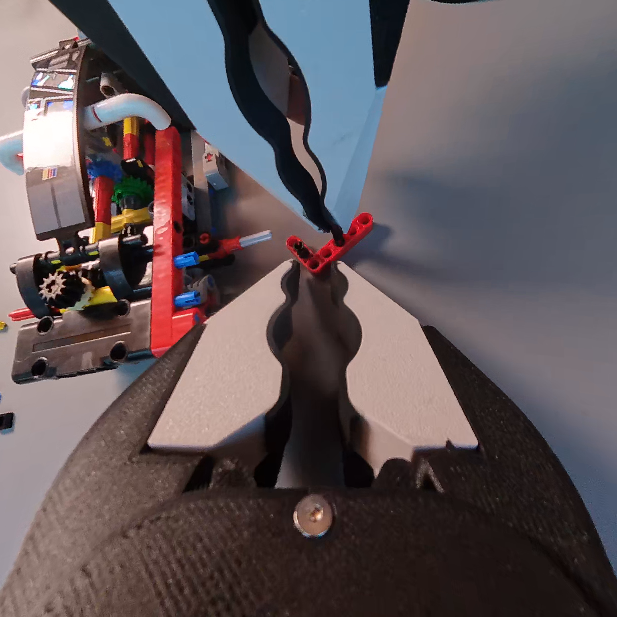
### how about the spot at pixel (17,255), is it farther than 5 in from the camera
yes

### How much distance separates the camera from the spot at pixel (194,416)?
approx. 2.8 in

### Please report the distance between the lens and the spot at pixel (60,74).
approx. 5.1 in

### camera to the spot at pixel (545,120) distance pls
approx. 5.9 in

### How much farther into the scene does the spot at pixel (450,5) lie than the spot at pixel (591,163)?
approx. 1.5 in

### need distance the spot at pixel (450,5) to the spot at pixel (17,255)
approx. 11.9 in

